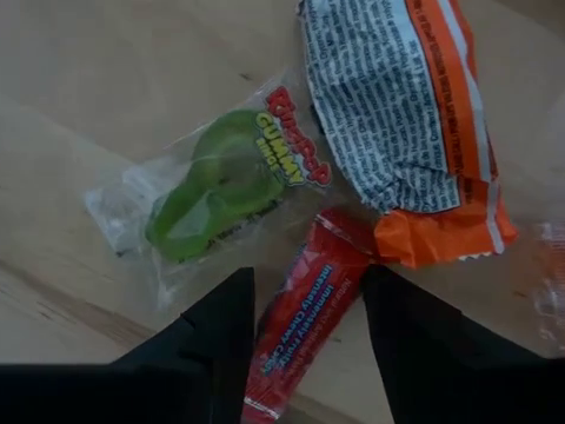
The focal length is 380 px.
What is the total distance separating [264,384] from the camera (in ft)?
0.346

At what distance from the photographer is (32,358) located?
0.118 m

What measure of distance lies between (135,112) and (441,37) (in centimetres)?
7.9

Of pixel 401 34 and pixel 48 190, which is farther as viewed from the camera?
pixel 48 190

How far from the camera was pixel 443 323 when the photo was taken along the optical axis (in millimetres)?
70

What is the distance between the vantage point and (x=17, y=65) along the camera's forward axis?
0.103 metres

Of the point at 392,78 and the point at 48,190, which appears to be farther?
the point at 48,190

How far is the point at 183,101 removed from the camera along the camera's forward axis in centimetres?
10.4

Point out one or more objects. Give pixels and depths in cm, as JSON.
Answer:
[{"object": "red candy stick", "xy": [303, 309], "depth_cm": 10.4}, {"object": "orange-and-white wrapper", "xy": [405, 130], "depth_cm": 9.1}]

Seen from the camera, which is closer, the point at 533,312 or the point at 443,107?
the point at 443,107

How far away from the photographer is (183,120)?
10.4 cm

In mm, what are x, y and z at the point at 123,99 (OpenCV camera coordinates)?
(-44, -31, 104)

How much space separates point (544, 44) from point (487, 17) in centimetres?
1.6

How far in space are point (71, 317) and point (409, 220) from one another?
0.103 meters

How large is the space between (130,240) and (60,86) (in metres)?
0.047

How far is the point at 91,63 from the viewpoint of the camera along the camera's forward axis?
10.2 centimetres

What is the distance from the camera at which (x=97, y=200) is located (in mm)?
109

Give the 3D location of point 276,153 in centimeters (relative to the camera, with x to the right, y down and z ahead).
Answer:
(-0.2, -1.5, 10.1)
